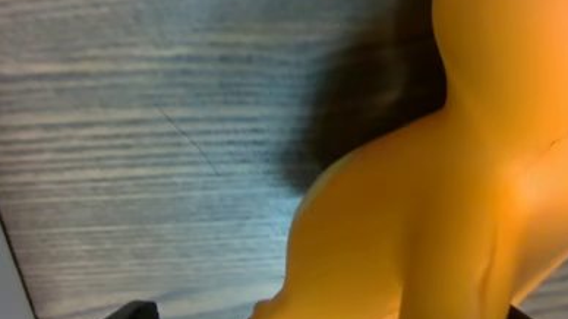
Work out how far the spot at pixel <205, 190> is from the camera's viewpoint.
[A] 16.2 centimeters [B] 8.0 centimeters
A
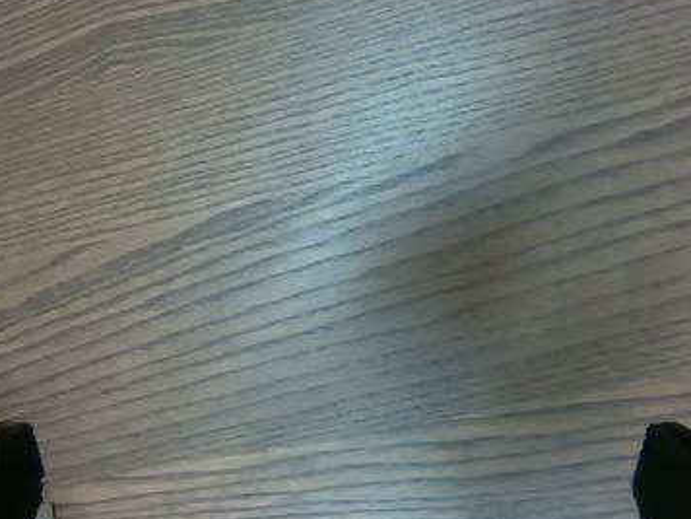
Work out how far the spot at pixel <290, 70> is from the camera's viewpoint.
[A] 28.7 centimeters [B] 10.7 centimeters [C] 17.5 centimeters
A
